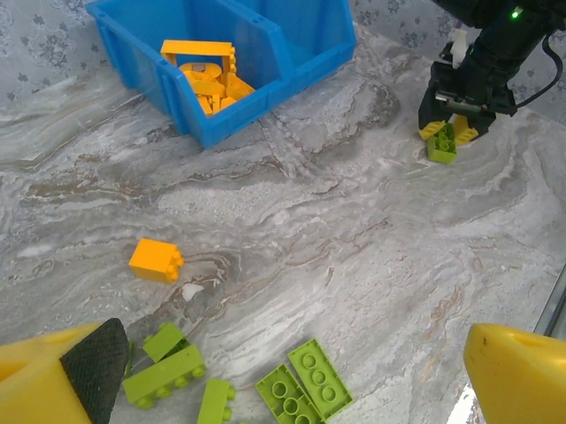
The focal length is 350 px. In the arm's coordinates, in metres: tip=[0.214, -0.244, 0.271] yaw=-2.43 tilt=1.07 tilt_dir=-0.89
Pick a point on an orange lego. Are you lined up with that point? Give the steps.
Orange lego: pixel (156, 261)
Going straight down, the gripper lands: below the picture
Offset right in the picture: about -0.123 m
Offset up in the picture: about 0.136 m
Picture right, in the arm's axes = (cos(yaw), sin(yaw)) = (cos(-2.43), sin(-2.43)) = (-0.757, -0.653)
Picture up, in the arm's axes = (-sin(yaw), cos(yaw)) = (0.653, -0.757)
Move = offset right * picture right + offset up * picture up = -0.123 * (-0.757, -0.653) + 0.136 * (0.653, -0.757) = (0.182, -0.023) m
New position = tip + move = (0.214, -0.244) + (0.182, -0.023) = (0.396, -0.267) m
Length of the move = sqrt(0.182^2 + (-0.023)^2) = 0.183 m
Lined up (within 0.02 m)? 0.183 >= 0.02, so no
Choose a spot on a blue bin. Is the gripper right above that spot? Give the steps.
Blue bin: pixel (276, 35)
Going straight down, the gripper lands: below the picture
Offset right in the picture: about -0.012 m
Offset up in the picture: about 0.425 m
Picture right, in the arm's axes = (cos(yaw), sin(yaw)) = (cos(-2.43), sin(-2.43)) = (-0.757, -0.653)
Picture up, in the arm's axes = (-sin(yaw), cos(yaw)) = (0.653, -0.757)
Move = offset right * picture right + offset up * picture up = -0.012 * (-0.757, -0.653) + 0.425 * (0.653, -0.757) = (0.287, -0.314) m
New position = tip + move = (0.214, -0.244) + (0.287, -0.314) = (0.501, -0.558) m
Length of the move = sqrt(0.287^2 + (-0.314)^2) = 0.425 m
Lined up (within 0.02 m)? 0.425 >= 0.02, so no
